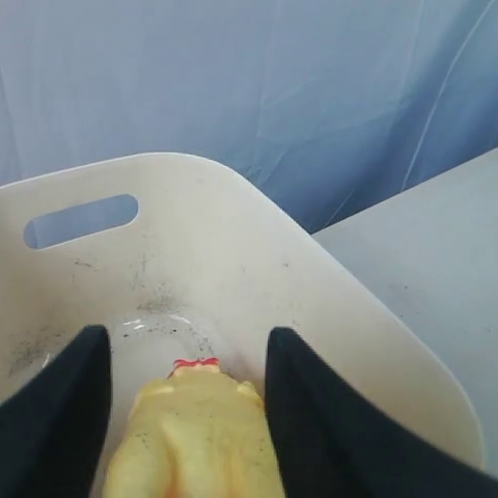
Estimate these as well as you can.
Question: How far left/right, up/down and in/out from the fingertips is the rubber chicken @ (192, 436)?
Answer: 0.001 m to the right, 0.092 m down and 0.075 m forward to reach the rubber chicken @ (192, 436).

